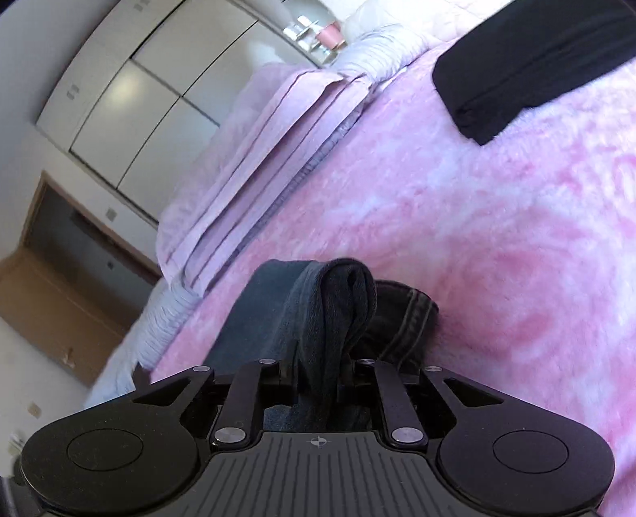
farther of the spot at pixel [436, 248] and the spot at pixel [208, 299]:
spot at pixel [208, 299]
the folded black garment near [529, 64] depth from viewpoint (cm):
18.2
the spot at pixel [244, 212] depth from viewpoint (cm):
70.7
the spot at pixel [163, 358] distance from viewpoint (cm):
85.2
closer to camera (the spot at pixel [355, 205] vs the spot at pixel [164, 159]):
spot at pixel [355, 205]
